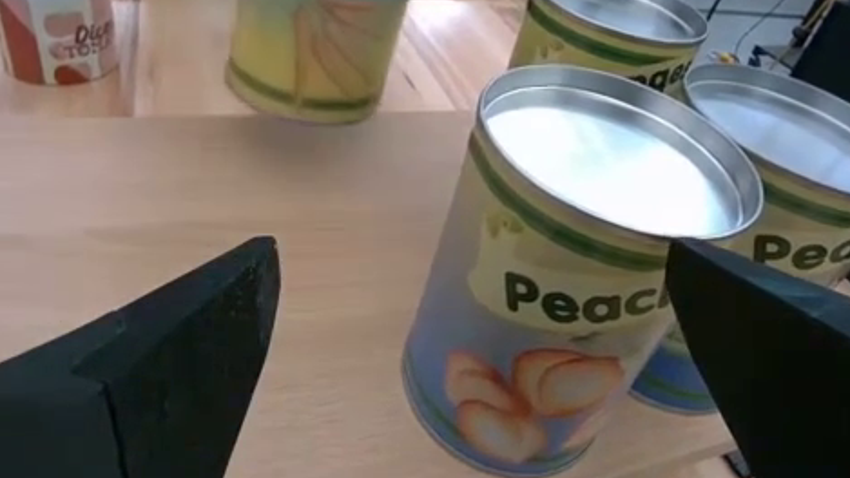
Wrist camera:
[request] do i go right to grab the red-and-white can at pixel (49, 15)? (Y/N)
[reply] N
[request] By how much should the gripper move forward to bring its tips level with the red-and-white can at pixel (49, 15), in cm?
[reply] About 23.1 cm.
